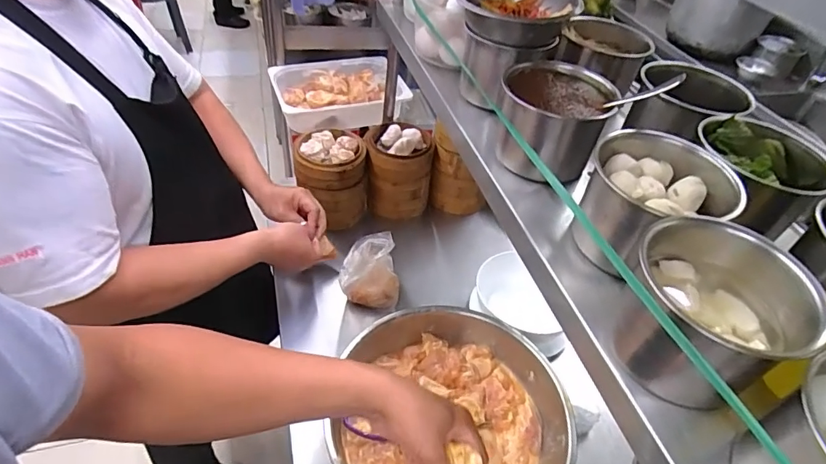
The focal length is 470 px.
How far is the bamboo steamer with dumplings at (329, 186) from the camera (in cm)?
99.9
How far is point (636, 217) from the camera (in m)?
0.381
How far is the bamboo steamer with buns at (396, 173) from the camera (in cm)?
105.4
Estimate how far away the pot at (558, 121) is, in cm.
52.9
